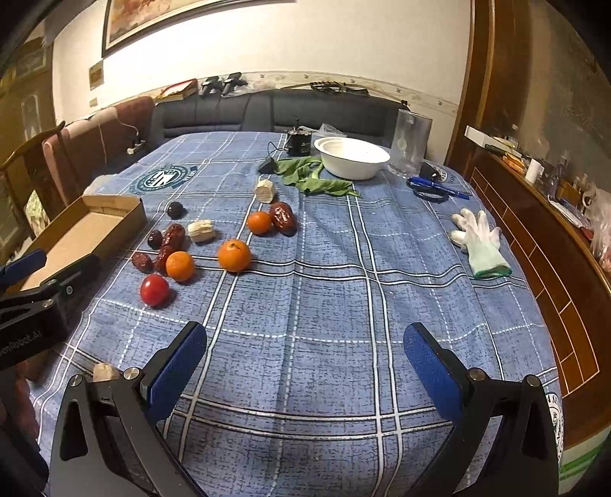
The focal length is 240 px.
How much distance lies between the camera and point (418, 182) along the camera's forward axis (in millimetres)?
438

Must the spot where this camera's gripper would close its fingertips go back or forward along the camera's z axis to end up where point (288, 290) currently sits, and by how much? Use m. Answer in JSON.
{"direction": "forward", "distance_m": 0.096}

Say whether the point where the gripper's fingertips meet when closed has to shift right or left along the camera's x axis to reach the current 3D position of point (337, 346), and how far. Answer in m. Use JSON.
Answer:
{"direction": "right", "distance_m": 0.028}

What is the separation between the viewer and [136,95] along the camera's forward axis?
1271 millimetres

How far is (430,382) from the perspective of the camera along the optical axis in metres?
0.073

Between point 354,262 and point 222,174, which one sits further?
point 222,174

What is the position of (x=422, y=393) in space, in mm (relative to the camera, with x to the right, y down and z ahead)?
(99, 114, 151)

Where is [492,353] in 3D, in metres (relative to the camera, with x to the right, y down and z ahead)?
(0.177, 0.091, 0.152)

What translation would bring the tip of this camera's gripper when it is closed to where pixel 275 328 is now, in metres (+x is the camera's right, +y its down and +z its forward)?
(-0.025, 0.027, 0.067)

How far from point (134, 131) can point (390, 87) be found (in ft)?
5.793

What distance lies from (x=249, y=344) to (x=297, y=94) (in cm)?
136.9

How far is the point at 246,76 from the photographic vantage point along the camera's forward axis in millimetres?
1195

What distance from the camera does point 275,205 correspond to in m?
0.292

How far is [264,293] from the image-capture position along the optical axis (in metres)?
0.225

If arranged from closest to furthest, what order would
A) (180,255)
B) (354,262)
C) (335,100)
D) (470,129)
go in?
(180,255) → (354,262) → (470,129) → (335,100)

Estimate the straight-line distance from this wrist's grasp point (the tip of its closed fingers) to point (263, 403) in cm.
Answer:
8.1

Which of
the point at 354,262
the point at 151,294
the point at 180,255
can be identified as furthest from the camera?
the point at 354,262

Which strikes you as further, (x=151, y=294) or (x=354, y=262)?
(x=354, y=262)

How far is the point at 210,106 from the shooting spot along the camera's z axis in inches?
45.14

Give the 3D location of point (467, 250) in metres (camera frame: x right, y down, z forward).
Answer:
(0.236, -0.007, 0.279)

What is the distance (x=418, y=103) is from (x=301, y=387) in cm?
160.3

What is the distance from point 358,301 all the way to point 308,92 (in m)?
1.339

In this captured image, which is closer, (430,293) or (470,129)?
(430,293)

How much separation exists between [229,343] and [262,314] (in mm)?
41

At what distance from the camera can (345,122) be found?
3.708 ft

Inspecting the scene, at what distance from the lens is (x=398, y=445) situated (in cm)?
11.8

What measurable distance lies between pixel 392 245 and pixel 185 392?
28.0 centimetres
